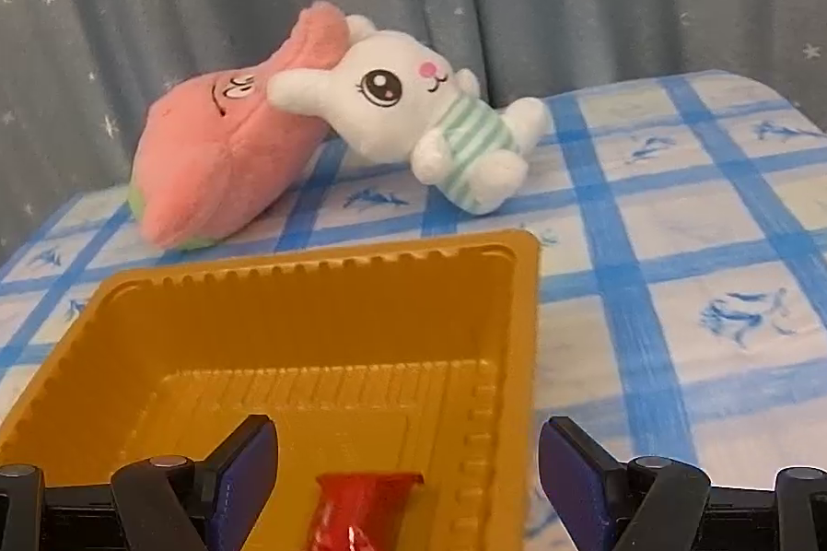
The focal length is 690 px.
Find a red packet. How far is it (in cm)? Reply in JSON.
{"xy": [355, 527], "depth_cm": 26.4}
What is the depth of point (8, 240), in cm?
88.5
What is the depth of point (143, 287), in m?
0.400
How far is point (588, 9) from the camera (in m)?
0.628
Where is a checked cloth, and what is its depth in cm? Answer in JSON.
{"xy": [823, 327], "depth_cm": 31.9}
